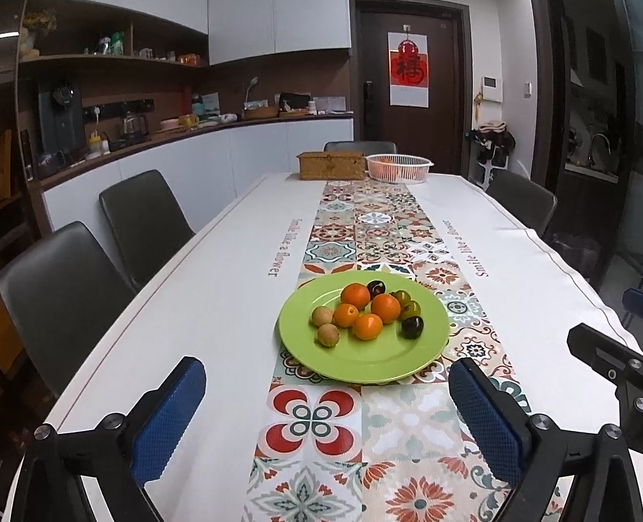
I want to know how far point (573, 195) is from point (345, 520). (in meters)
I get 2.419m.
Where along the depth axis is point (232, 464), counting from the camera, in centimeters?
Estimated at 22.1cm.
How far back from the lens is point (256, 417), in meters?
0.270m.
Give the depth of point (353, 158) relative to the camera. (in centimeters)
I'd say 109.2cm.
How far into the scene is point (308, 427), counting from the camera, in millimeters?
Depth: 259mm.
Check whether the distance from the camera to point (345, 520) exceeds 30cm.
No.
